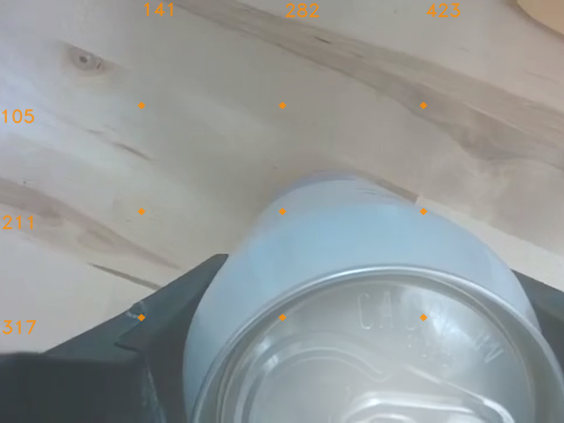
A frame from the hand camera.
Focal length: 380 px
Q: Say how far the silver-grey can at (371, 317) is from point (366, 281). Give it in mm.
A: 6mm
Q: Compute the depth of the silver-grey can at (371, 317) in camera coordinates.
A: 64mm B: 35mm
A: A
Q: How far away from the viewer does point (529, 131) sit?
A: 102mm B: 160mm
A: B
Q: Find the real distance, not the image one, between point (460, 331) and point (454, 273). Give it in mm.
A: 11mm
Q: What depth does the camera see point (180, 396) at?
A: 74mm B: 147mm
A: A
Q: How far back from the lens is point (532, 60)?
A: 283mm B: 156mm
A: B
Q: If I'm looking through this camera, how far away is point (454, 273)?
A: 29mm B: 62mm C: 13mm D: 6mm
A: B
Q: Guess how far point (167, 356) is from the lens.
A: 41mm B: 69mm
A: B
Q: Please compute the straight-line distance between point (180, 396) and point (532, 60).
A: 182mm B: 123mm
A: A
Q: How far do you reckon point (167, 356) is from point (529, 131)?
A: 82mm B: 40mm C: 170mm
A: C
